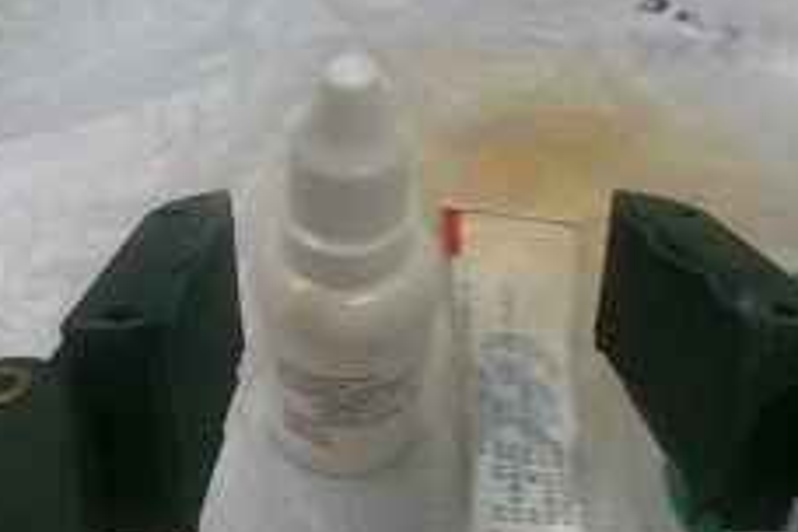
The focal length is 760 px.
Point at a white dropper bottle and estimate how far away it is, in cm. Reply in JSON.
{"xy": [348, 260], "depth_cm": 11.3}
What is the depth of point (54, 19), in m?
0.22
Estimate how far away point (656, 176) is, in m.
0.20
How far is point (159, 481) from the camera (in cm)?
7.8
